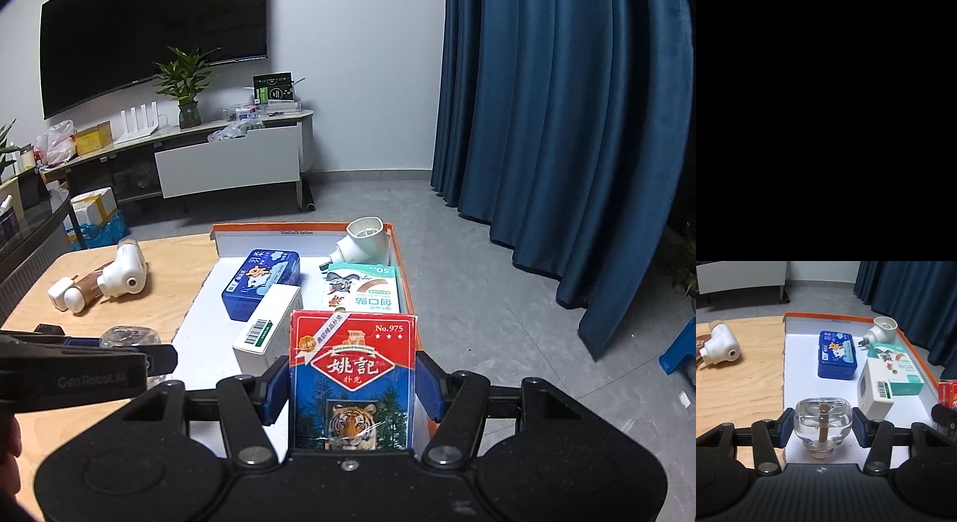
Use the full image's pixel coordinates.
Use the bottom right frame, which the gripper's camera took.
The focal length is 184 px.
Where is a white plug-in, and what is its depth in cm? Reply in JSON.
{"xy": [883, 330], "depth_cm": 33.2}
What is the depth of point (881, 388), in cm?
20.7
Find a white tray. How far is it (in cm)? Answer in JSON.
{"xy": [799, 360], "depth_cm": 31.2}
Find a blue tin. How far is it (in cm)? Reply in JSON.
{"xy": [836, 354], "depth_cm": 28.2}
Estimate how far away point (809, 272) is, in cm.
155.3
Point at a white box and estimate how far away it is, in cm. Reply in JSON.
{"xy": [874, 392], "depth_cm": 20.2}
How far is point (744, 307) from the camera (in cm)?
122.1
